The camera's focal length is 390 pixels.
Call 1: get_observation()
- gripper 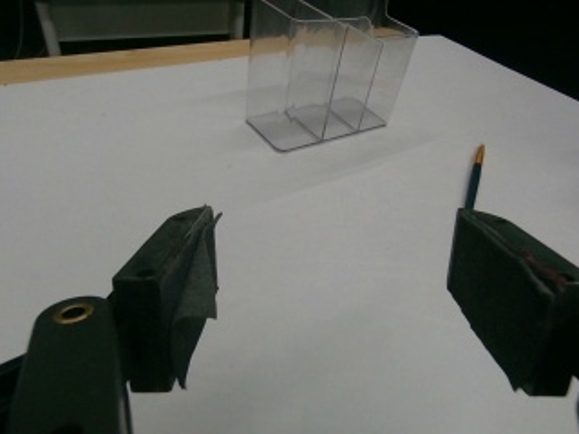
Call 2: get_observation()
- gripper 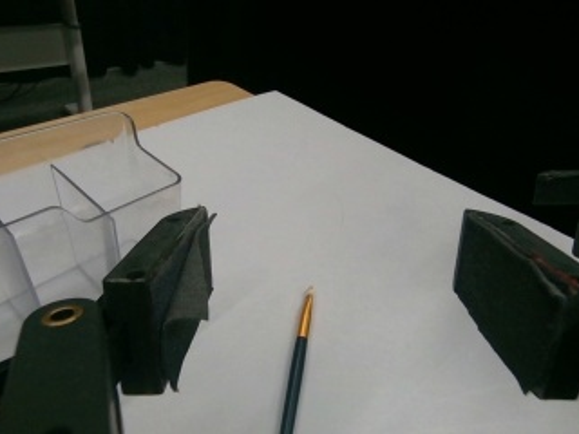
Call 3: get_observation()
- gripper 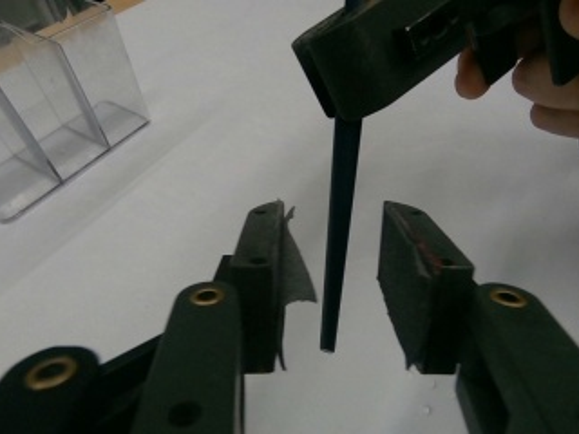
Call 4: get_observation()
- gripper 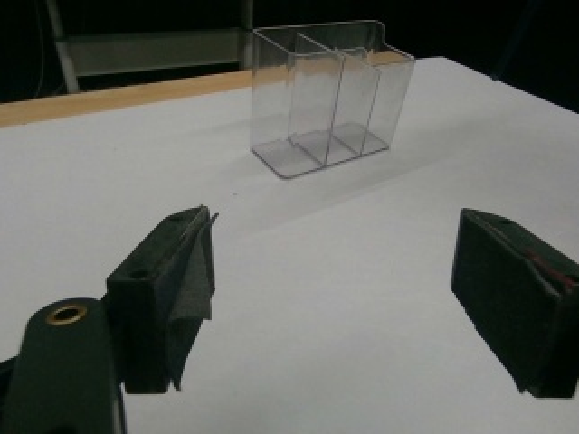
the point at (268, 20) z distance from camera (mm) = 1716
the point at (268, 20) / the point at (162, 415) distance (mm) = 1810
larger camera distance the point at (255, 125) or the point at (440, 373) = point at (255, 125)
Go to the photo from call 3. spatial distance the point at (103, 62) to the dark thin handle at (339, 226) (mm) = 227
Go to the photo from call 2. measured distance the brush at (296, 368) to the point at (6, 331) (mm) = 146
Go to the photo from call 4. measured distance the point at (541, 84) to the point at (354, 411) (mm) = 909
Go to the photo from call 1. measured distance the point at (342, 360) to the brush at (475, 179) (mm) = 204
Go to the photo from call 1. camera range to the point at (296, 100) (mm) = 288
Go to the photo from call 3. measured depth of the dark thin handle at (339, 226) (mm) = 103
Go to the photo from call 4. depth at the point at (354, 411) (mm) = 183
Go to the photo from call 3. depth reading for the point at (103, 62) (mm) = 256
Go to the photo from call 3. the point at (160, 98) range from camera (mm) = 333
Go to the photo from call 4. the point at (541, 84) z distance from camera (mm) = 832
